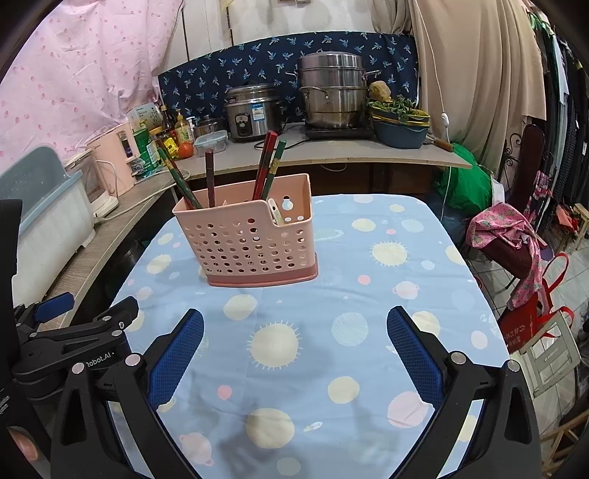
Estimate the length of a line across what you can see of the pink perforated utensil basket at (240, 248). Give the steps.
Physical size ≈ 16.0 cm
Edges: (239, 182), (254, 286)
Size in pixels = √((254 − 239)² + (286 − 182)²) = 105 px
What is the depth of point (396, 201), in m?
0.500
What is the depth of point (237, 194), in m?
0.321
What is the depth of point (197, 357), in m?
0.264
